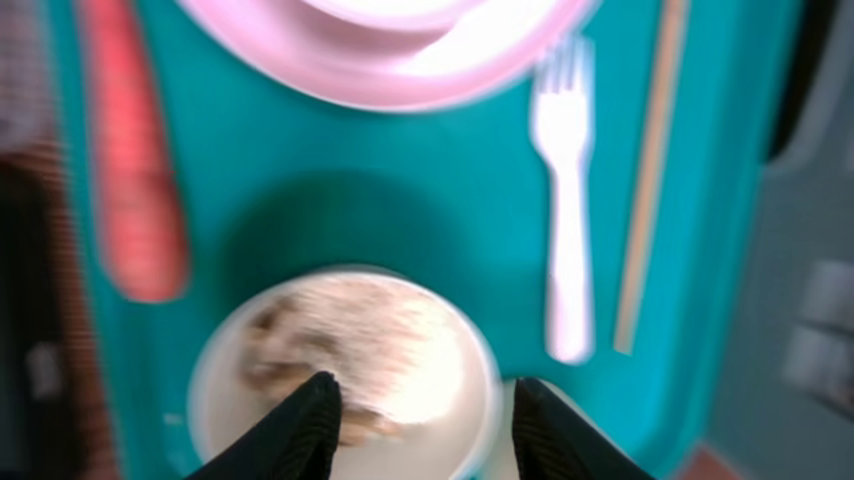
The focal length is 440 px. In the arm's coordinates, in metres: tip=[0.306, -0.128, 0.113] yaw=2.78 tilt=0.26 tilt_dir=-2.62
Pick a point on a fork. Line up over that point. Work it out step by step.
Fork: at (562, 104)
Where the gripper would land: (384, 251)
Gap right in the picture: about 0.079 m
Gap up in the picture: about 0.068 m
Picture right, in the arm's axes = (cos(yaw), sin(yaw)) = (cos(2.78), sin(2.78)) = (-0.935, 0.354)
Picture up, in the arm's axes = (-sin(yaw), cos(yaw)) = (-0.354, -0.935)
Move = gap right * picture right + gap up * picture up = 0.079 * (-0.935, 0.354) + 0.068 * (-0.354, -0.935) = (-0.098, -0.036) m
Target = tip + move = (0.306, -0.128) + (-0.098, -0.036) = (0.208, -0.164) m
Length of the move = sqrt((-0.098)^2 + (-0.036)^2) = 0.104 m
Lined up before the move (within 0.02 m)? 0.104 >= 0.02, so no
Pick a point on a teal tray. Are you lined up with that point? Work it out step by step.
Teal tray: at (324, 184)
Where the gripper would land: (384, 251)
Gap right in the picture: about -0.027 m
Gap up in the picture: about 0.032 m
Picture right, in the arm's axes = (cos(yaw), sin(yaw)) = (cos(2.78), sin(2.78)) = (-0.935, 0.354)
Picture up, in the arm's axes = (-sin(yaw), cos(yaw)) = (-0.354, -0.935)
Move = gap right * picture right + gap up * picture up = -0.027 * (-0.935, 0.354) + 0.032 * (-0.354, -0.935) = (0.014, -0.039) m
Target = tip + move = (0.306, -0.128) + (0.014, -0.039) = (0.320, -0.167) m
Length of the move = sqrt(0.014^2 + (-0.039)^2) = 0.041 m
Lined up (within 0.02 m)? 0.041 >= 0.02, so no
